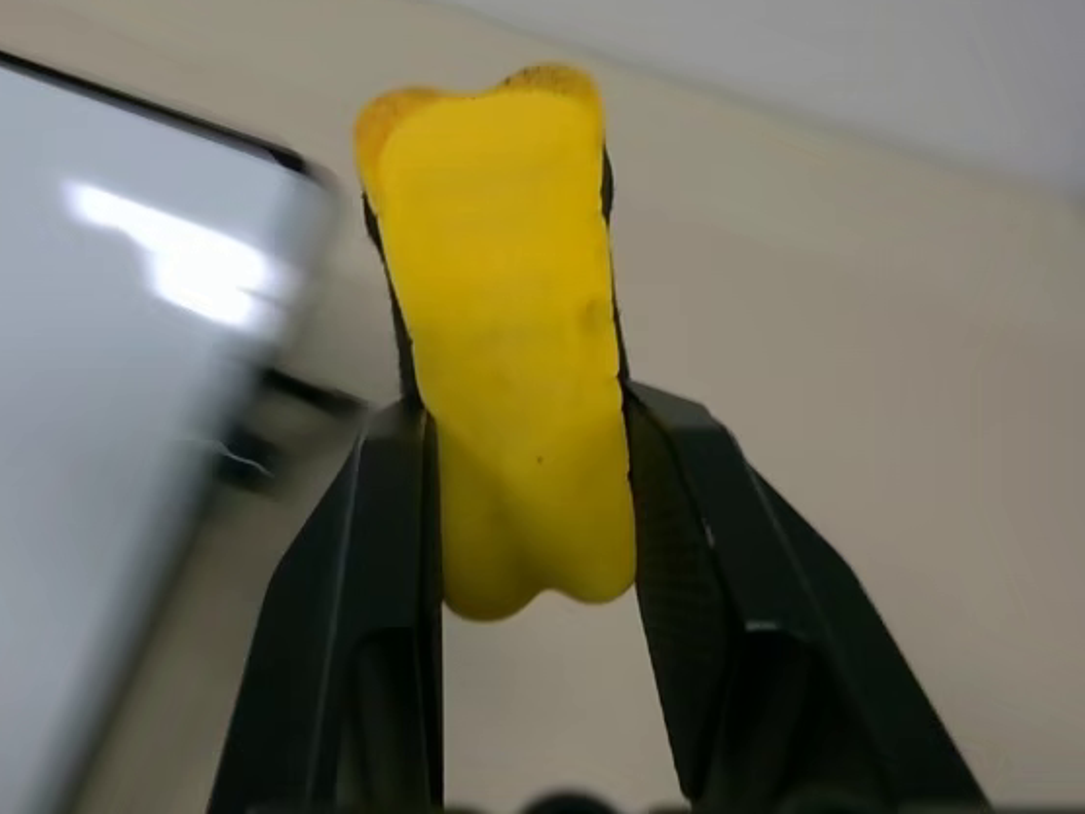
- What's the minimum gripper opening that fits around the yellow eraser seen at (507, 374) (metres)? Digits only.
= 0.025
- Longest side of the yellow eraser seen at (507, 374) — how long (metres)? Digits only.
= 0.060
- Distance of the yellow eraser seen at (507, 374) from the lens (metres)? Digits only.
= 0.090
